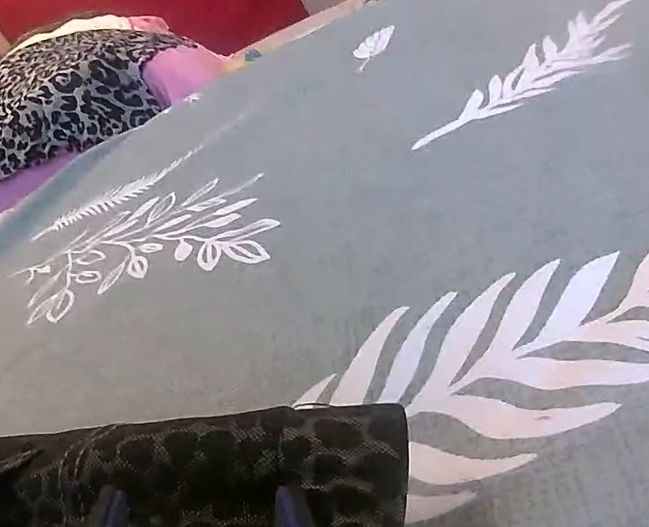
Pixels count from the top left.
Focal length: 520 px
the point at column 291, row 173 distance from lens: 38 cm
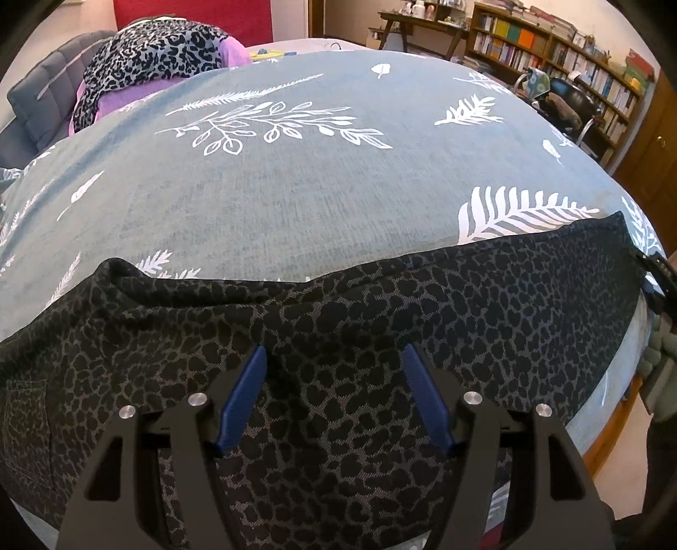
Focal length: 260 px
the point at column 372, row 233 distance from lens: 20 cm
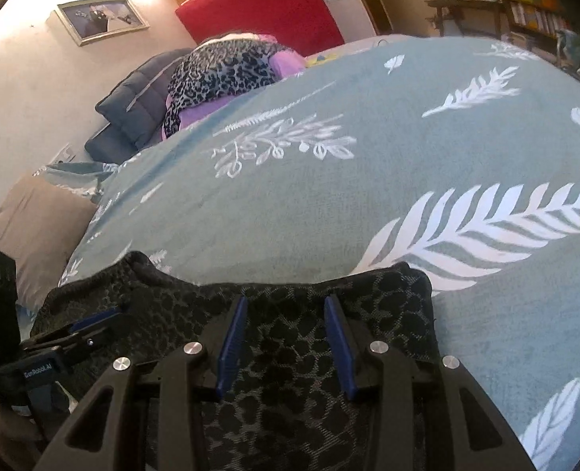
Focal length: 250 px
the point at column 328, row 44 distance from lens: 238 cm
